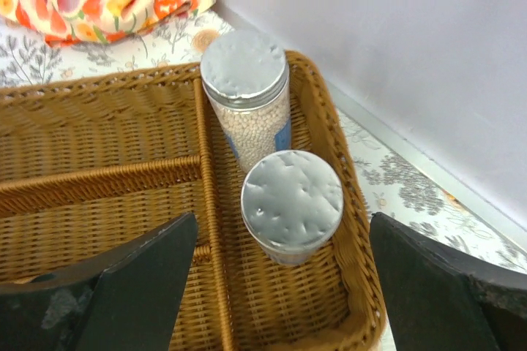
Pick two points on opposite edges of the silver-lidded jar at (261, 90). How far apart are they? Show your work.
Real size ≈ 5.5 cm
Opposite edges: (215, 112), (288, 78)
Size in the image = sqrt((288 - 215)^2 + (112 - 78)^2) = 81 px
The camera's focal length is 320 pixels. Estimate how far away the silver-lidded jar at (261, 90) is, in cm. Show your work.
Distance = focal length * real size / size in the image = 320 * 5.5 / 81 = 21.7 cm
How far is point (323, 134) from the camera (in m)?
0.307
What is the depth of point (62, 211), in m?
0.322
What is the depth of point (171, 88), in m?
0.333
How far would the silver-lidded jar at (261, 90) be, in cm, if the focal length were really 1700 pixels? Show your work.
Distance = focal length * real size / size in the image = 1700 * 5.5 / 81 = 115.4 cm
